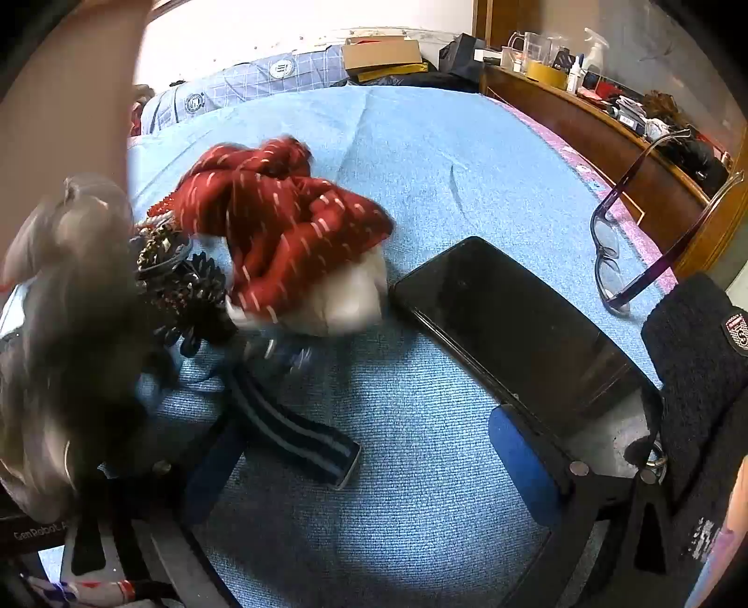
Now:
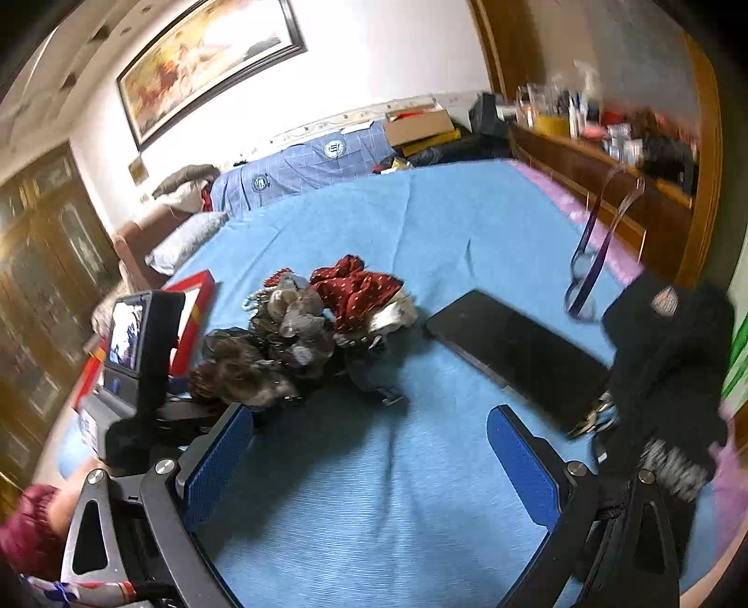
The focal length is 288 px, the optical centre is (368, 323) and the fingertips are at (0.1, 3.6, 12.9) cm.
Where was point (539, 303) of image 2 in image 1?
[565, 275]
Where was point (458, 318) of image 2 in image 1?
[452, 287]
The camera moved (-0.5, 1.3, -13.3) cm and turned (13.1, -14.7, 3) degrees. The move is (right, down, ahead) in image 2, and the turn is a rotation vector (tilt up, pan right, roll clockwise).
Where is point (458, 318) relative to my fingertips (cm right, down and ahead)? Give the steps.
In image 1: (452, 287)
Lens distortion: small
With the camera's turn undone = (452, 287) rotated by (-13.1, 14.7, -3) degrees = (540, 346)
Disparity in x = 540 - 458 = 82 px
Pixels from centre = 540 - 368 = 172 px
Depth = (focal length * move right - pixels from centre * move ahead) / disparity = (288 * (-0.5) - 172 * (-13.3)) / 82 = (-144 - (-2287.6)) / 82 = 2143.6 / 82 = 26.1 cm
Right of the camera ≈ 8.5 cm
Down from the camera ≈ -0.5 cm
Offset = (right, down, depth) - fingertips = (8.5, -0.5, 26.1) - (0.1, 3.6, 12.9) = (8.4, -4.1, 13.2) cm
Between the fingers? no
